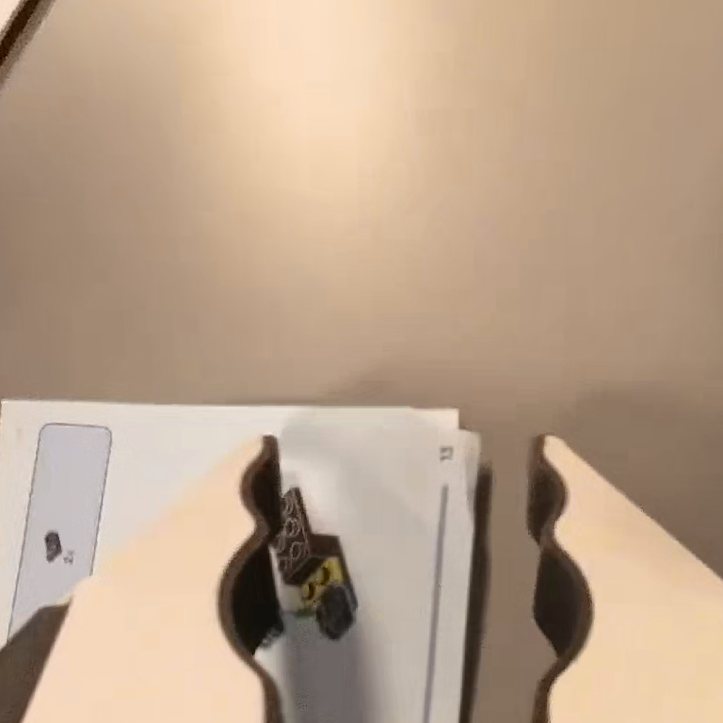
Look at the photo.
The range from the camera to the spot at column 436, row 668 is 14 cm.
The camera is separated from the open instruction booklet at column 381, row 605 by 15 cm.
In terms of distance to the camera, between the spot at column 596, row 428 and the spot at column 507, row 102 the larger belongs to the spot at column 507, row 102.
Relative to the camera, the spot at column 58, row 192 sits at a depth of 19 cm.
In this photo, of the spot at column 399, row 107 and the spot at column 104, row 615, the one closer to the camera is the spot at column 104, row 615.
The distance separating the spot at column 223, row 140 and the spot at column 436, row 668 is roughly 13 cm.
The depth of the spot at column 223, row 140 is 19 cm.
